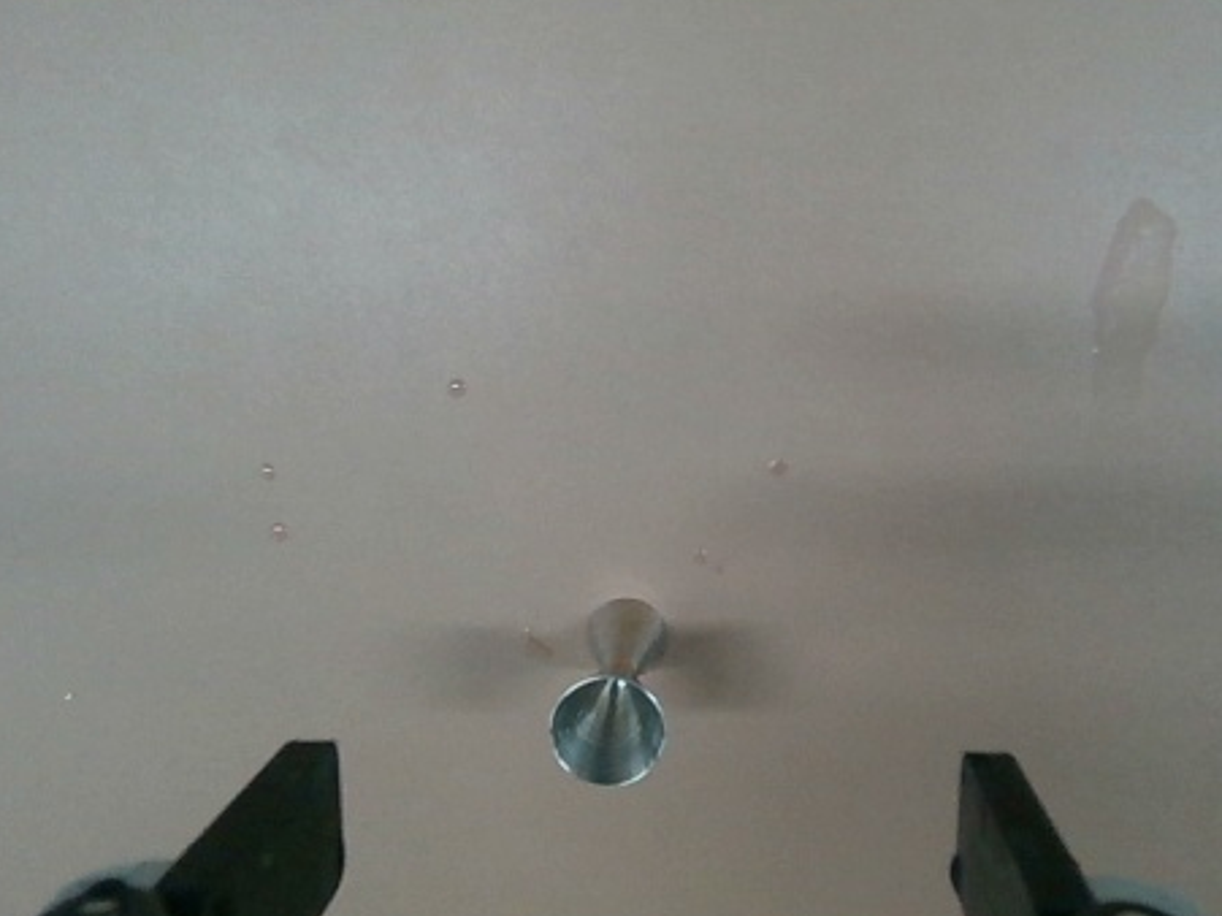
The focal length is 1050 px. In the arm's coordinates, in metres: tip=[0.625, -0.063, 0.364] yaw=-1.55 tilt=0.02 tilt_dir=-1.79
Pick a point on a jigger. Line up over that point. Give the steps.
Jigger: at (611, 708)
Where the gripper would land: (678, 458)
Gap right in the picture ≈ -0.029 m
Gap up in the picture ≈ -0.090 m
Picture right, in the arm's axes = (cos(yaw), sin(yaw)) = (cos(-1.55), sin(-1.55)) = (0.021, -1.000)
Picture up, in the arm's axes = (-sin(yaw), cos(yaw)) = (1.000, 0.021)
Move = gap right × picture right + gap up × picture up = -0.029 × (0.021, -1.000) + (-0.090) × (1.000, 0.021) = (-0.091, 0.027) m
Goal = tip + move = (0.625, -0.063) + (-0.091, 0.027) = (0.534, -0.036) m
Length of the move = √((-0.091)² + 0.027²) = 0.095 m
Lined up before the move (within 0.02 m)? 0.095 ≥ 0.02, so no
